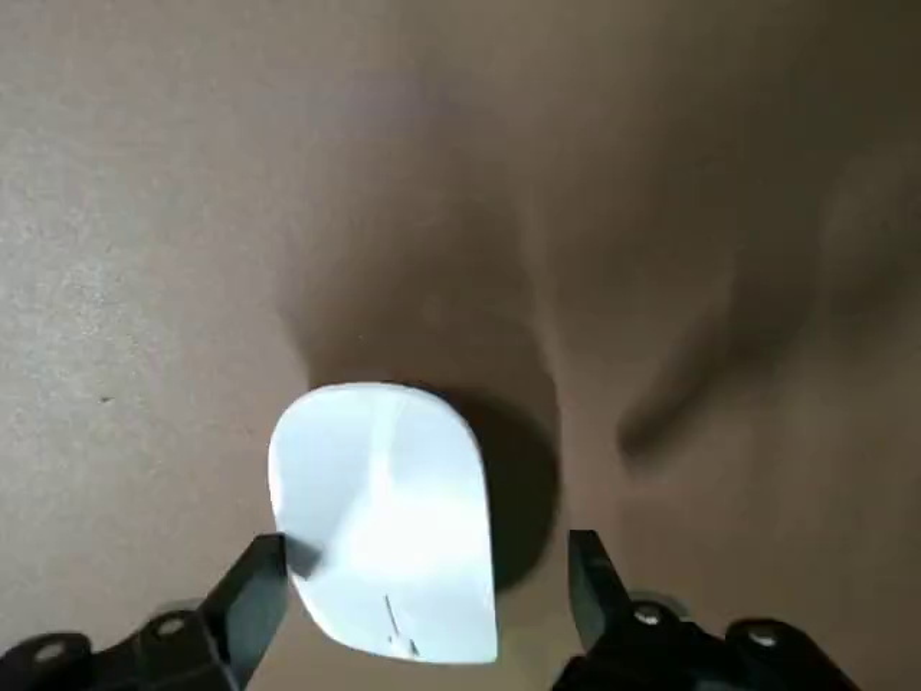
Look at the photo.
left/right distance from the fingertips to the ungripped mouse at (383, 495)
Report lengths in centimeters. Format: JSON Positive means right. Answer: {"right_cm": -1}
In the wrist-mounted camera's picture, how far above or below the tool's aim does the ungripped mouse at (383, 495) appear? Report lengths in centimeters. Format: JSON Count down as positive. Answer: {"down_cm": -2}
